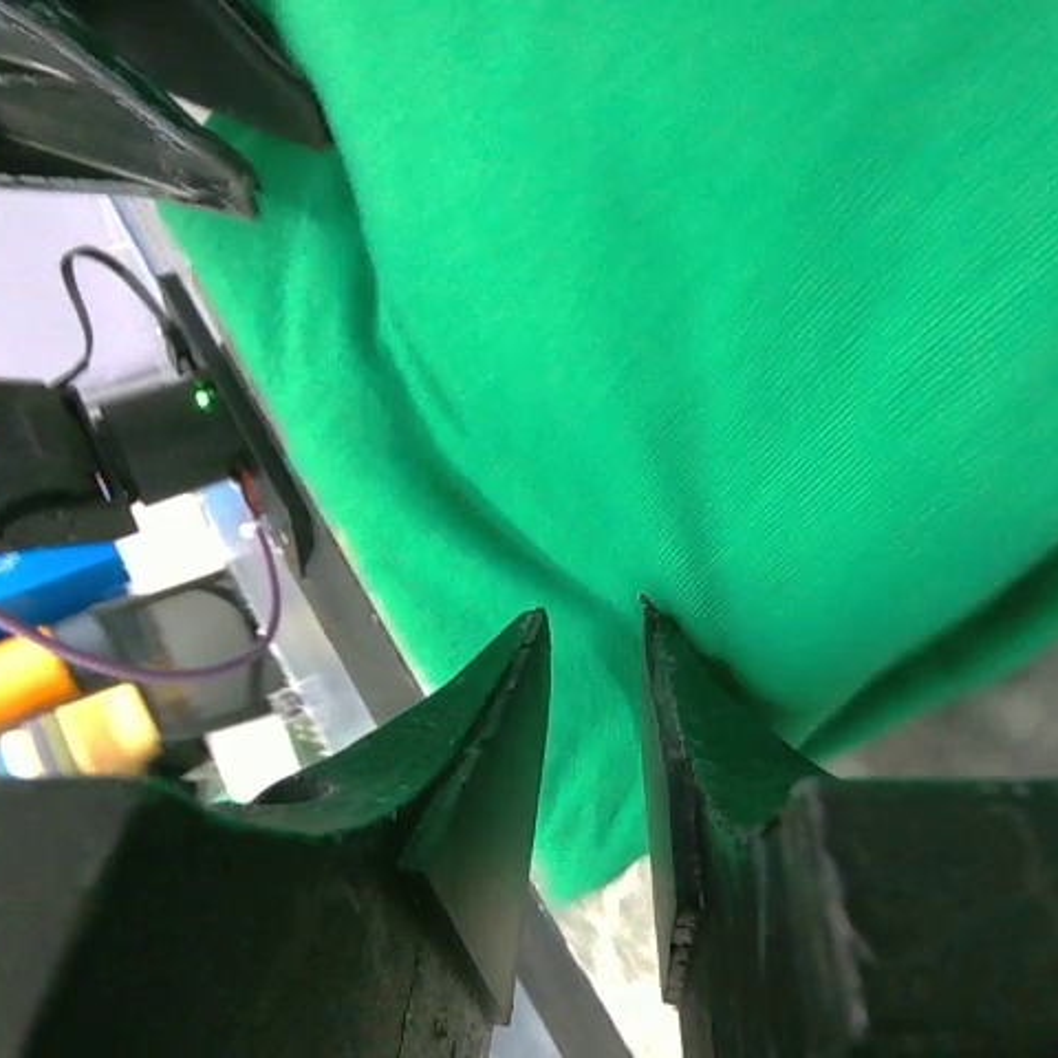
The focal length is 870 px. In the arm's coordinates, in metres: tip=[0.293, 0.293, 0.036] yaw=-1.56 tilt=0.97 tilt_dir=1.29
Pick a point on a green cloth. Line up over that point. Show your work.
Green cloth: pixel (867, 331)
Going straight down, the gripper lands at: (621, 618)
Offset right in the picture: about 0.037 m
Offset up in the picture: about 0.065 m
Picture right, in the arm's axes = (cos(yaw), sin(yaw)) = (cos(-1.56), sin(-1.56)) = (0.011, -1.000)
Picture up, in the arm's axes = (-sin(yaw), cos(yaw)) = (1.000, 0.011)
Move = offset right * picture right + offset up * picture up = 0.037 * (0.011, -1.000) + 0.065 * (1.000, 0.011) = (0.065, -0.036) m
New position = tip + move = (0.293, 0.293) + (0.065, -0.036) = (0.358, 0.257) m
Length of the move = sqrt(0.065^2 + (-0.036)^2) = 0.074 m
Lined up before moving (within 0.02 m)? 0.074 >= 0.02, so no
